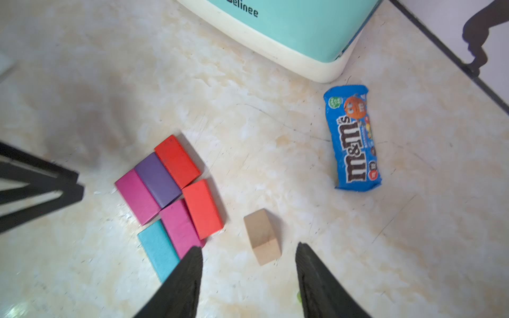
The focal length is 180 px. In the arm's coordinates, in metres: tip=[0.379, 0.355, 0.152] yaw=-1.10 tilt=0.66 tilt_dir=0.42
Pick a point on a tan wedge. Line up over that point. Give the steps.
Tan wedge: at (263, 236)
Spot straight below the gripper: (244, 217)
Offset right in the image ≈ 0.021 m
Offset up in the image ≈ -0.016 m
Image right, in the arm's axes = (cos(yaw), sin(yaw)) = (cos(-1.10), sin(-1.10)) = (0.454, -0.891)
Image up, in the arm's axes = (-sin(yaw), cos(yaw)) = (0.891, 0.454)
Move = offset right × image right + offset up × image up = 0.021 × (0.454, -0.891) + (-0.016) × (0.891, 0.454) = (-0.005, -0.026) m
Target = tip + move = (0.379, 0.355) + (-0.005, -0.026) = (0.374, 0.329) m
Length of the move = √((-0.005)² + (-0.026)²) = 0.026 m
Already lined up (within 0.02 m)? 0.026 ≥ 0.02, so no
